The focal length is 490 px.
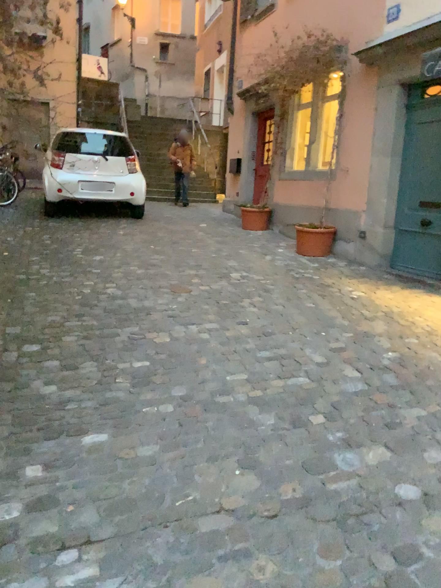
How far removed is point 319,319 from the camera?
3.80m

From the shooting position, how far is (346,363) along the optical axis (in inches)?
120

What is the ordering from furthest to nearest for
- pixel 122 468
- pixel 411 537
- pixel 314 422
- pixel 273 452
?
pixel 314 422
pixel 273 452
pixel 122 468
pixel 411 537

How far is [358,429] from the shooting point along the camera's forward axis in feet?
7.58

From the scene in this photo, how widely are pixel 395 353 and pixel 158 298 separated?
1.94 m

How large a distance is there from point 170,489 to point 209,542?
0.99 ft

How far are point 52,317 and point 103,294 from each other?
638mm

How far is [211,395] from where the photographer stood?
259 centimetres

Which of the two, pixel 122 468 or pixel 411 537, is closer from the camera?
pixel 411 537

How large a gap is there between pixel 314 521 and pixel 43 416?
1356 mm

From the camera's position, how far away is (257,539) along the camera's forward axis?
1.62m

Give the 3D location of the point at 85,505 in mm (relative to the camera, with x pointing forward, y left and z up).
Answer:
(1746, 484, -783)

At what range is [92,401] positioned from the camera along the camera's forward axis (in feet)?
8.11

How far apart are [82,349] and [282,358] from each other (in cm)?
127

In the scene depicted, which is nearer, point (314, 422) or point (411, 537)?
point (411, 537)

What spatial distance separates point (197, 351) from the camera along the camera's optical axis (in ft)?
10.3

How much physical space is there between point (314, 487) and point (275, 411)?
0.58m

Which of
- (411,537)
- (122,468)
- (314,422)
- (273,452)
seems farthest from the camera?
(314,422)

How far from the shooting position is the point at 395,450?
2.16 meters

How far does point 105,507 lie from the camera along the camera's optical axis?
174 centimetres

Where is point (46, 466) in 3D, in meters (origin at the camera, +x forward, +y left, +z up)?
(1.97, 0.70, -0.72)

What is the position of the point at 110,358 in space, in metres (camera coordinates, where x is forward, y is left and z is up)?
(2.97, 0.67, -0.43)

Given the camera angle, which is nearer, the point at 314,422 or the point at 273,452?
the point at 273,452
